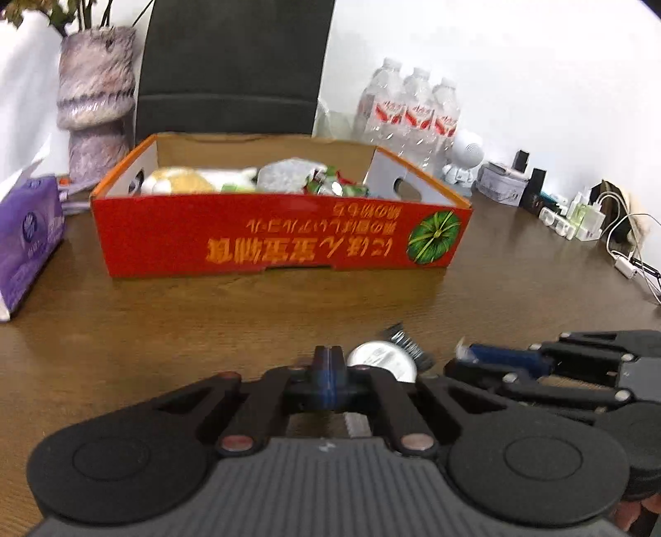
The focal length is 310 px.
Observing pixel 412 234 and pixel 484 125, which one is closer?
pixel 412 234

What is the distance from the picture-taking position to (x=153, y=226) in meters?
0.19

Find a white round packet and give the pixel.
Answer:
(380, 362)

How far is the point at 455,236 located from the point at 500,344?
0.11 metres

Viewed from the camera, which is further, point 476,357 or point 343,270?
point 343,270

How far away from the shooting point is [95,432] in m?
0.05

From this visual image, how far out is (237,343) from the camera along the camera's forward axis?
184 millimetres

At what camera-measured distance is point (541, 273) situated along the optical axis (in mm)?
353

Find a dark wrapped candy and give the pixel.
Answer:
(407, 341)

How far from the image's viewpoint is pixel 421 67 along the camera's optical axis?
47.4 cm

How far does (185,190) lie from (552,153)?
36.69 inches

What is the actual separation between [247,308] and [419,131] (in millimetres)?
465

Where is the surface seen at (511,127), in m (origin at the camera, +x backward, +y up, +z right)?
(-0.593, 0.365, 0.446)

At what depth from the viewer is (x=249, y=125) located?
14.74 inches

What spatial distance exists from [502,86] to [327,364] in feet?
2.42

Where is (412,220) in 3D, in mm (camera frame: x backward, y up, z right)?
(-253, 49, 71)

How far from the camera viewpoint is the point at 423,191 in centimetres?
34.3

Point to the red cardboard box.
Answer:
(281, 236)

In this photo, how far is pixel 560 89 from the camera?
541 mm

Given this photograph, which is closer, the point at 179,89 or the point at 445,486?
the point at 445,486
